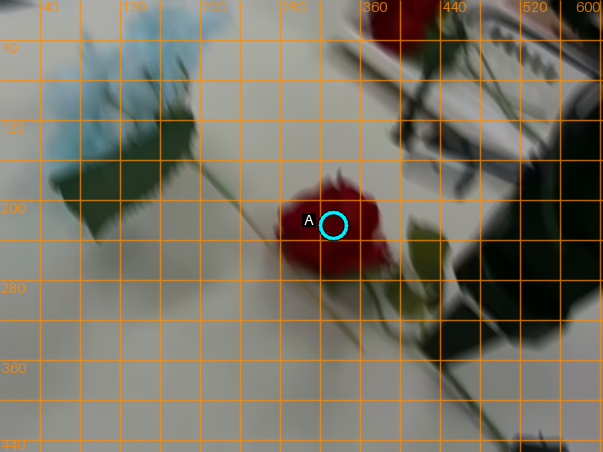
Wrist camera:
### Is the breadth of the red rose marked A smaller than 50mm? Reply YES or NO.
NO.

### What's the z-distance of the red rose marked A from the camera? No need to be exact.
413mm.

